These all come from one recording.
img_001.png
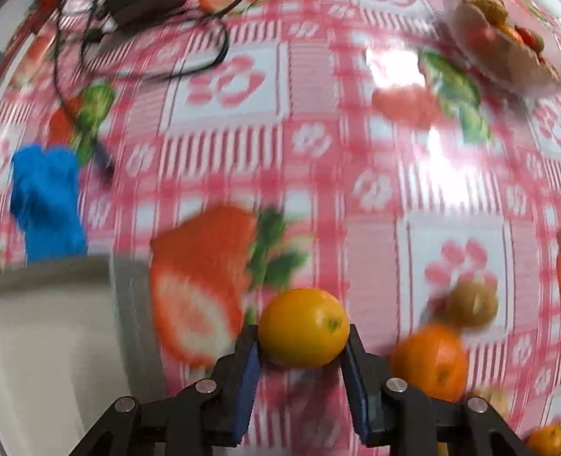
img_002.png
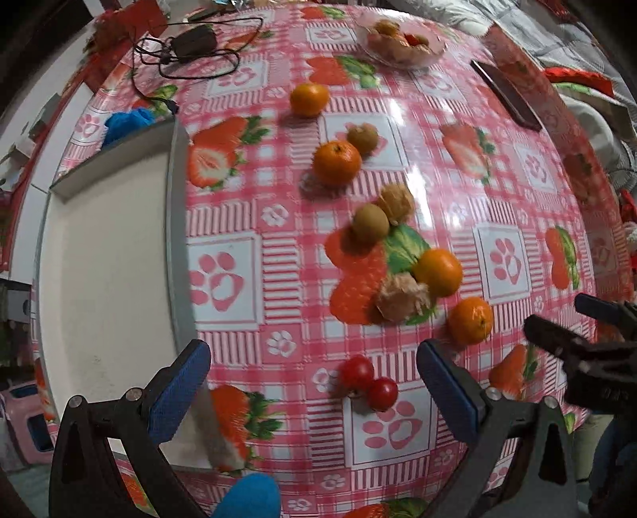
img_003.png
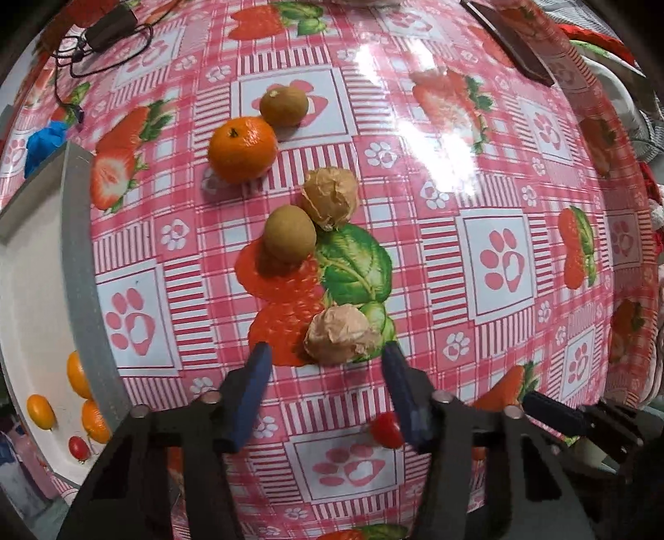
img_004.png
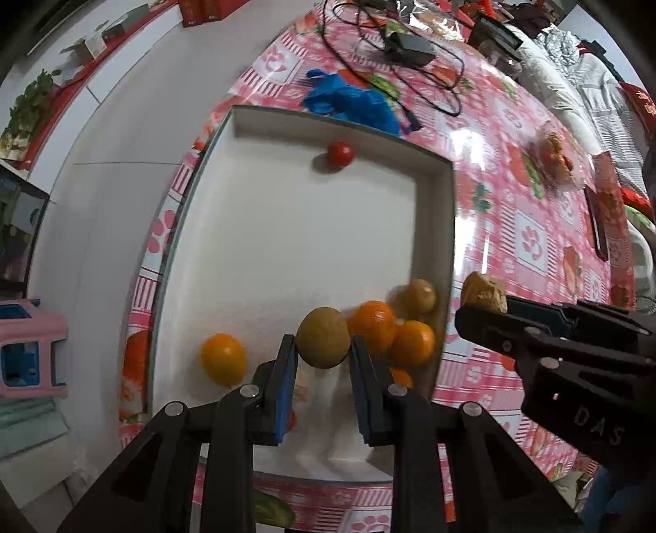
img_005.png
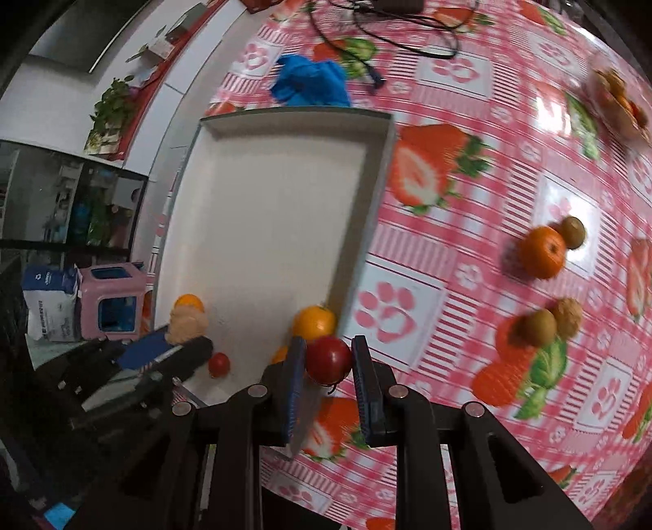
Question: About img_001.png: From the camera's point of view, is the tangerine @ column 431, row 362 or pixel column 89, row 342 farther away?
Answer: Pixel column 89, row 342

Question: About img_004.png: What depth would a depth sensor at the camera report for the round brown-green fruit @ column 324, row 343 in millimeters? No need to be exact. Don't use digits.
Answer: One hundred nine millimetres

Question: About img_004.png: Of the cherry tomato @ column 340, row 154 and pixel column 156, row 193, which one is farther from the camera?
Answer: Pixel column 156, row 193

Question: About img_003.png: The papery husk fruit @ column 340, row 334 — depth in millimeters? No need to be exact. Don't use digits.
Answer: One hundred eleven millimetres

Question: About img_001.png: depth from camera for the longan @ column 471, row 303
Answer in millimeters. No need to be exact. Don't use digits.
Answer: Ninety-seven millimetres

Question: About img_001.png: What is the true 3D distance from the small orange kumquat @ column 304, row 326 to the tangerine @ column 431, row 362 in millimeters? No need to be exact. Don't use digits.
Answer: Fifty-five millimetres

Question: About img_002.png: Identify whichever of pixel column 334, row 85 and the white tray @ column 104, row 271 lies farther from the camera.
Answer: Pixel column 334, row 85

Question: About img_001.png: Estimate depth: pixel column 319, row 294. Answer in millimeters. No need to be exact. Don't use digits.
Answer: One hundred millimetres

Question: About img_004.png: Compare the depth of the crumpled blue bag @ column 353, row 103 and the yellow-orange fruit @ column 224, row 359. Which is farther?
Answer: The crumpled blue bag

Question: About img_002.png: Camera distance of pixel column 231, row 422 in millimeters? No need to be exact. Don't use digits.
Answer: One hundred fifty-five millimetres

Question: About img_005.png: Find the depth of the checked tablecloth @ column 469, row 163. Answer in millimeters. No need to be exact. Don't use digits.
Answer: One hundred sixty-two millimetres

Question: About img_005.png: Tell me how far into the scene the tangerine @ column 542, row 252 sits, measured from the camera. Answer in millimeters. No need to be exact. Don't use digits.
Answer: One hundred twenty millimetres

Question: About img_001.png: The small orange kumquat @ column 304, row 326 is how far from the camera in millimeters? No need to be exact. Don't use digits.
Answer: Ninety-two millimetres

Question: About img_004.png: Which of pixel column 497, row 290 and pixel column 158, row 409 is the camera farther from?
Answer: Pixel column 158, row 409

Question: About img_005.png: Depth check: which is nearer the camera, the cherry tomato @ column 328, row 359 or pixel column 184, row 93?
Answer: The cherry tomato @ column 328, row 359

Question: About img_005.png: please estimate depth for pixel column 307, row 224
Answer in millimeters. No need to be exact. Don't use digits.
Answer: Two hundred five millimetres

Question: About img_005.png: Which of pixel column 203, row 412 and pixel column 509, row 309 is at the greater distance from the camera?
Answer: Pixel column 509, row 309

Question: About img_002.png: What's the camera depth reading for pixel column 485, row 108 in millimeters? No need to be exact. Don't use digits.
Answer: Two hundred seventeen millimetres

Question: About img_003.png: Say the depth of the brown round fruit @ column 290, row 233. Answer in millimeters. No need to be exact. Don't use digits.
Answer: One hundred fourteen millimetres

